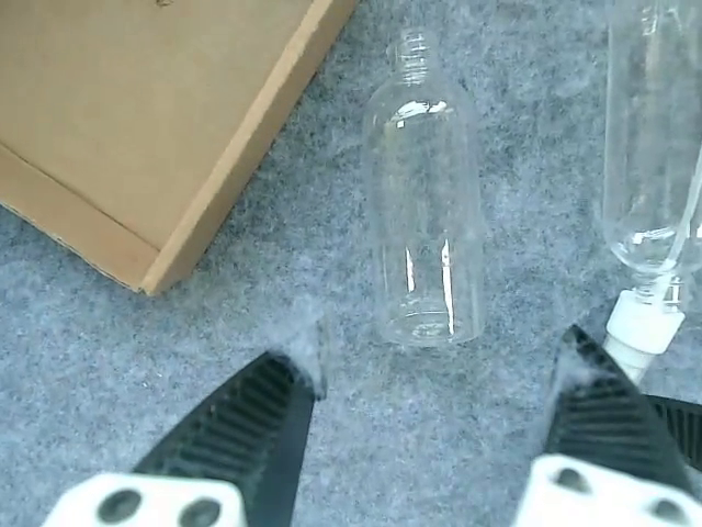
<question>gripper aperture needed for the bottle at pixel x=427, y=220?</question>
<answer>Somewhere near 46 millimetres.</answer>
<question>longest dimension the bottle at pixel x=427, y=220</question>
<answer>131 millimetres, roughly.</answer>
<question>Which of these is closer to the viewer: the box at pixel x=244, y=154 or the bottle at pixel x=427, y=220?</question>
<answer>Looks like the box.</answer>
